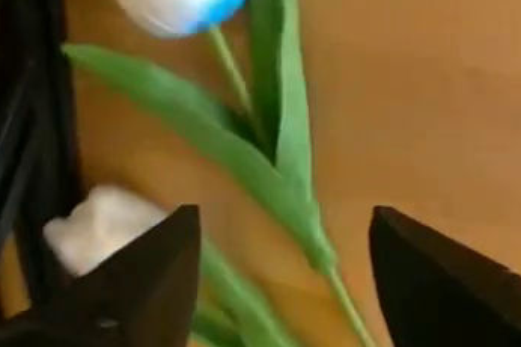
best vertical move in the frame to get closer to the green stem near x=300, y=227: down
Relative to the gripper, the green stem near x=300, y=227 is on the right.
